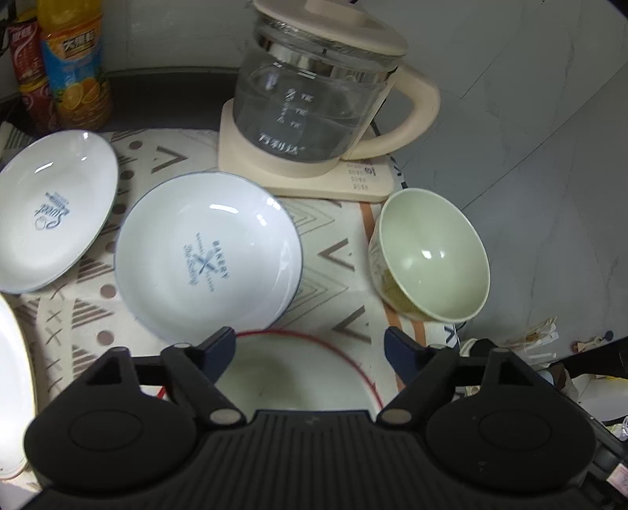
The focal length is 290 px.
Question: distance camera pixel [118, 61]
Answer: 267 millimetres

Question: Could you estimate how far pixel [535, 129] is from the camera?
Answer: 536 millimetres

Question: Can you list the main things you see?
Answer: Plates, a bowl, a glass kettle, a bottle, cans and a patterned cloth

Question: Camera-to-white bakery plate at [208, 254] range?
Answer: 272 millimetres

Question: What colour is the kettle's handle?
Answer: Cream or beige

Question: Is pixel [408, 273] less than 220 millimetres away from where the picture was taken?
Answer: no

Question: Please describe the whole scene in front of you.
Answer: I'm looking down at several round dishes and a deep bowl set out on a patterned cloth. A glass kettle sits on its base behind them, with a drink bottle and cans in the upper left corner. My black gripper is at the bottom of the view, and a grey marbled surface is on the right.

